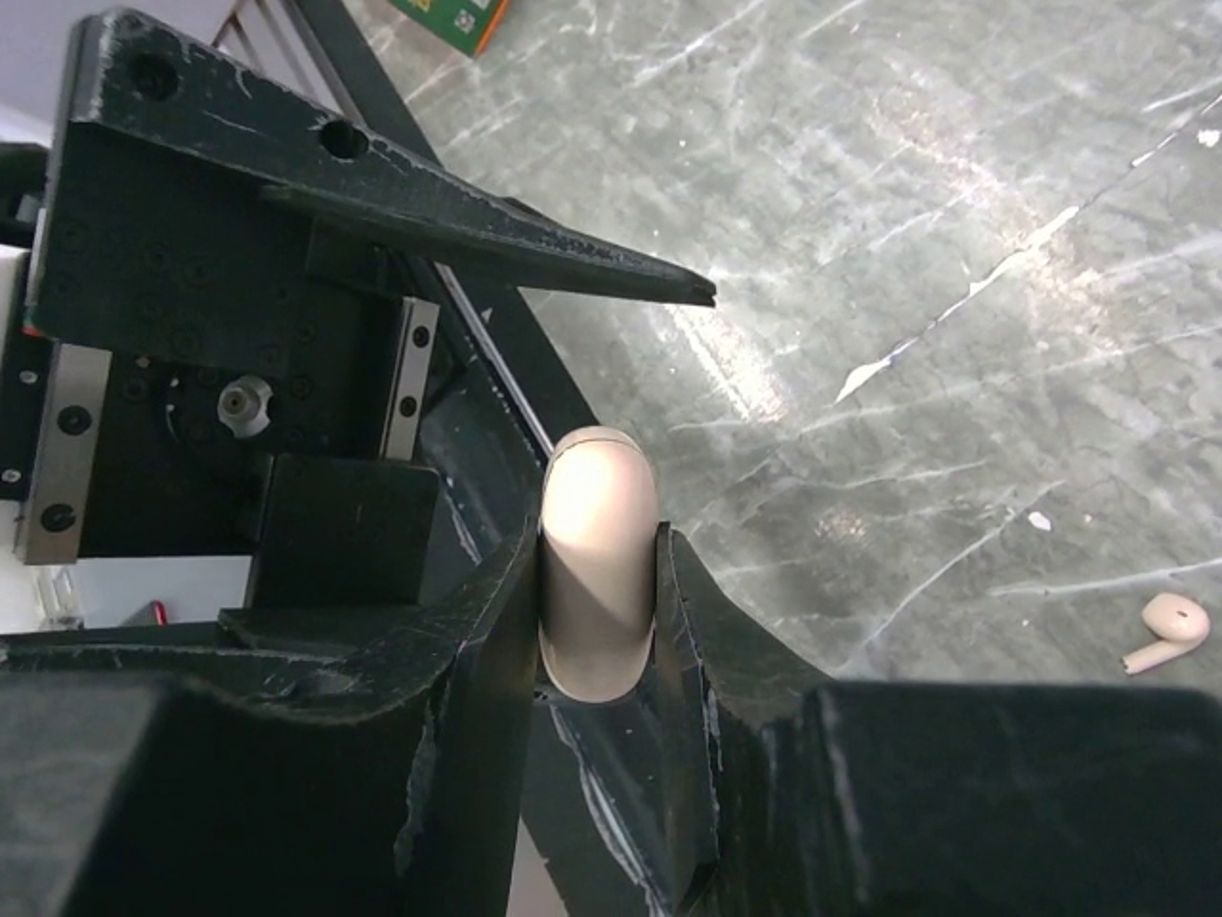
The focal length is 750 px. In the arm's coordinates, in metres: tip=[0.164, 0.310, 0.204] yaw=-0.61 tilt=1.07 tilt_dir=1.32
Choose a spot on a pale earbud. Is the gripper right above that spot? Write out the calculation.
Pale earbud: at (1177, 619)
Where the gripper would land: (871, 534)
Error right in the picture ≈ 0.101 m
Error up in the picture ≈ -0.027 m
Picture right, in the arm's axes = (cos(yaw), sin(yaw)) = (cos(-0.61), sin(-0.61)) = (0.820, -0.573)
Picture up, in the arm's axes = (-sin(yaw), cos(yaw)) = (0.573, 0.820)
Move = error right * picture right + error up * picture up = 0.101 * (0.820, -0.573) + (-0.027) * (0.573, 0.820) = (0.067, -0.080) m
Target = tip + move = (0.164, 0.310) + (0.067, -0.080) = (0.231, 0.230) m
Distance to move = sqrt(0.067^2 + (-0.080)^2) = 0.104 m
Lined up (within 0.02 m)? 0.104 >= 0.02, so no
